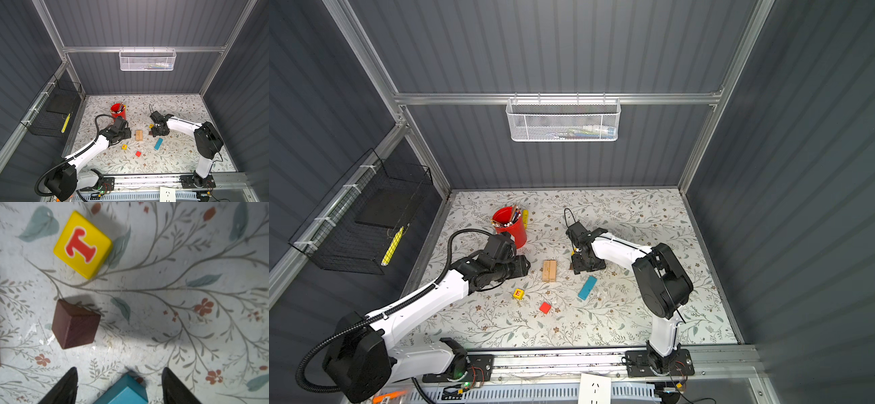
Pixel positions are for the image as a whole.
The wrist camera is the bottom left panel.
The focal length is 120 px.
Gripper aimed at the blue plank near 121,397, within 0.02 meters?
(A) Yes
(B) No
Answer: B
